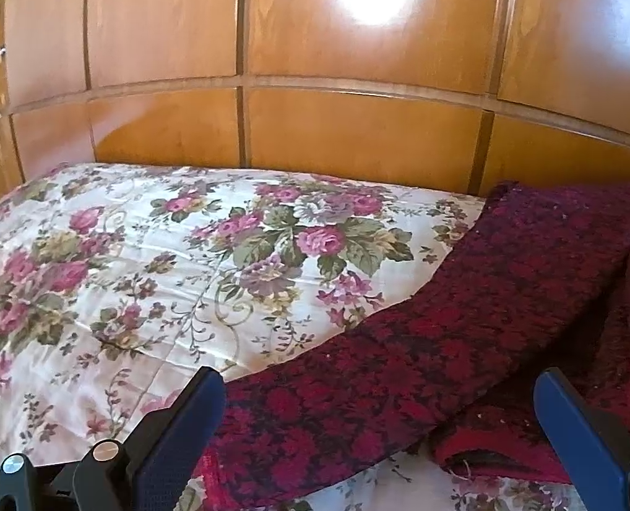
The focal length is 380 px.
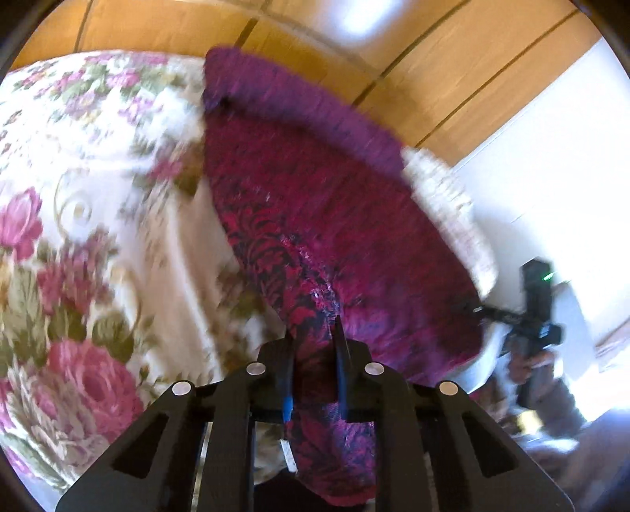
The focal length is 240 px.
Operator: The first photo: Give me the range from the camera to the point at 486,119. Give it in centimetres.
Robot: Roughly 50.5cm.
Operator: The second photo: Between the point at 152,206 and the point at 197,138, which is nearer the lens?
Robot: I'd say the point at 152,206.
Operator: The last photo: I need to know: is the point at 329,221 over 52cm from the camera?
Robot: No
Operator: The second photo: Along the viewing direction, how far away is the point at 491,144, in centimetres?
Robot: Somewhere near 90.9cm.
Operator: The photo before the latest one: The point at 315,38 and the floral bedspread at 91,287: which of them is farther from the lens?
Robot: The point at 315,38 sits farther back.
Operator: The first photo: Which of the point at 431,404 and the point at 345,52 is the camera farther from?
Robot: The point at 345,52, I'd say.
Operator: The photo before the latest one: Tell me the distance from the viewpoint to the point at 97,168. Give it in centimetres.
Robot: 62.1cm, roughly.
